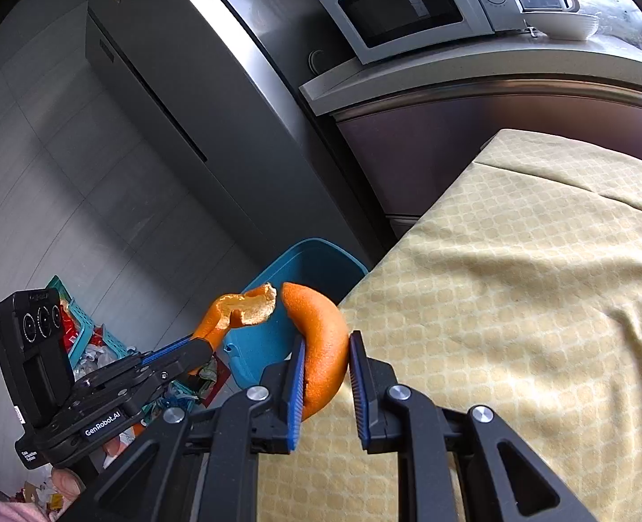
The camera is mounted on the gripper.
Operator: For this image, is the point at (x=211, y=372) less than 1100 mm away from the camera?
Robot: No.
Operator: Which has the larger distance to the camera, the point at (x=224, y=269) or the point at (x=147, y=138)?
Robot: The point at (x=224, y=269).
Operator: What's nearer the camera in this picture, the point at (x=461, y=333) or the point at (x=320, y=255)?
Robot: The point at (x=461, y=333).
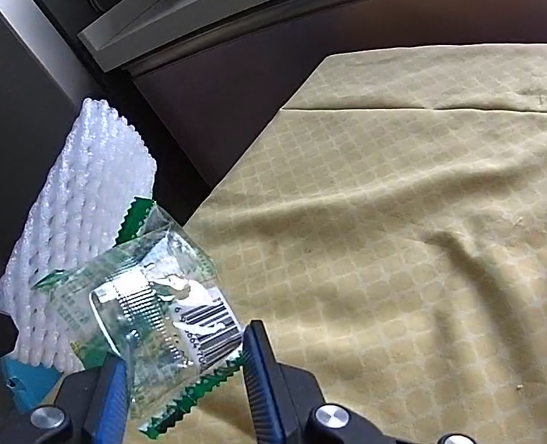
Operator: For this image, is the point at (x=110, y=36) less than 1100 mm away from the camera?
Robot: Yes.
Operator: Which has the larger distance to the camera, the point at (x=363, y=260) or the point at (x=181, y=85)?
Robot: The point at (x=181, y=85).
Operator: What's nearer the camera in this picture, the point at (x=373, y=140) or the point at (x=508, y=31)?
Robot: The point at (x=373, y=140).
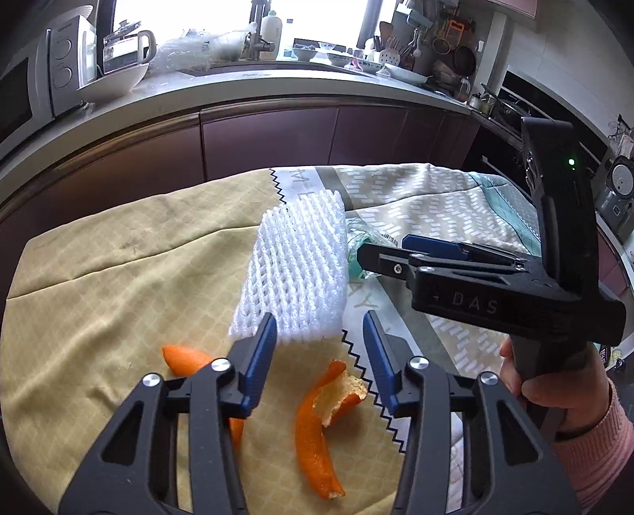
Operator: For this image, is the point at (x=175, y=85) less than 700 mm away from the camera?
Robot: Yes.
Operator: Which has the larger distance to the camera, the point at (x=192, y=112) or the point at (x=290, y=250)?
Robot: The point at (x=192, y=112).
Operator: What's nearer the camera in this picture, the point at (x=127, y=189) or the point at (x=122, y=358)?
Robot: The point at (x=122, y=358).
